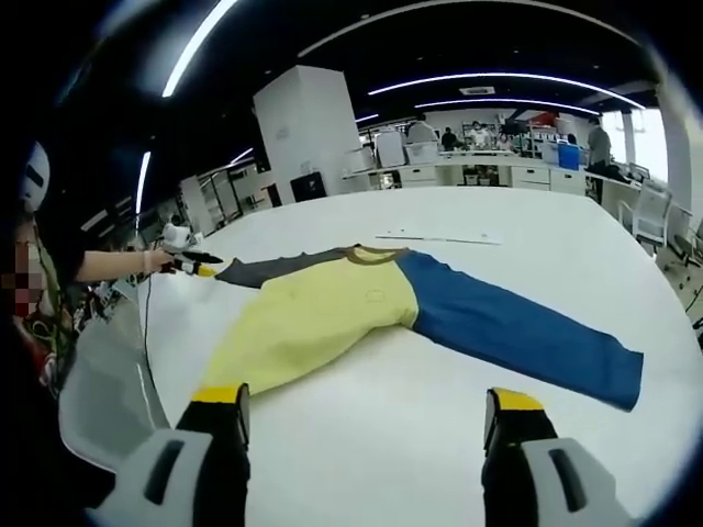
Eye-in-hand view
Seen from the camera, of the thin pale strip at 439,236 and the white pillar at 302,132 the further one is the white pillar.
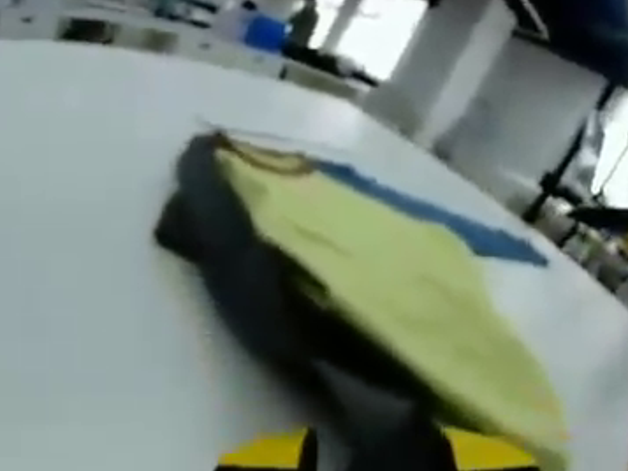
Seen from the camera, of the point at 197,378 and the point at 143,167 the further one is the point at 143,167.
